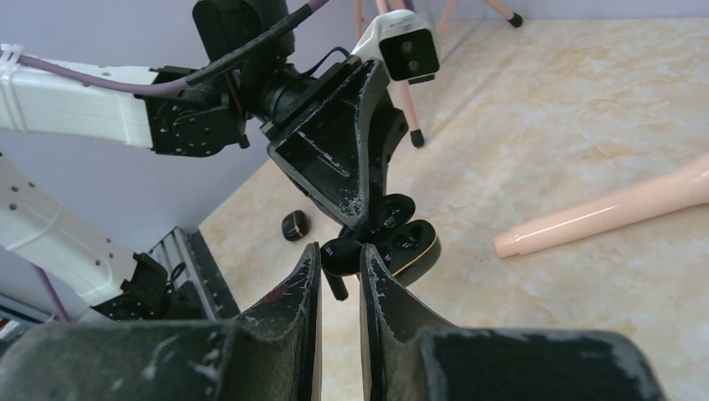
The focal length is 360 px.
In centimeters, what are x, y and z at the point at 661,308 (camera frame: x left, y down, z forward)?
(-25.4, 8.8, 29.5)

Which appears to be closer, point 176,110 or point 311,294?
point 311,294

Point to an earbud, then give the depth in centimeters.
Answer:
(333, 253), 14.5 centimeters

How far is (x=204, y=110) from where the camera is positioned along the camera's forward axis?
0.979ft

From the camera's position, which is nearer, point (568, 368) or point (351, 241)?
point (568, 368)

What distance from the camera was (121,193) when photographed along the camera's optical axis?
2.377 feet

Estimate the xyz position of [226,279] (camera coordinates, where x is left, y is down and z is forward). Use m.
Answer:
(0.216, 0.128, 0.605)

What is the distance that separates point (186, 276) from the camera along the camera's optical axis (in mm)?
659

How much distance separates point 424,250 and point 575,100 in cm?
40.9

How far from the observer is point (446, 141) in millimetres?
552

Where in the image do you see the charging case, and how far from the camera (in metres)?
(407, 242), 0.210 metres

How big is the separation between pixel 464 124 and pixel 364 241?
1.324ft

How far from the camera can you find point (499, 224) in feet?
1.374

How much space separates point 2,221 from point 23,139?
0.351 metres

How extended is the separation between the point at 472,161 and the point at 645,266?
23.5 cm

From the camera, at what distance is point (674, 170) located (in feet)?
1.068

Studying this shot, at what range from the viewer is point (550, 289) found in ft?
1.138

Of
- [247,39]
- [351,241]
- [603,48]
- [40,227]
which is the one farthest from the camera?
[603,48]

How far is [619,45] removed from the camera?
50.4 centimetres
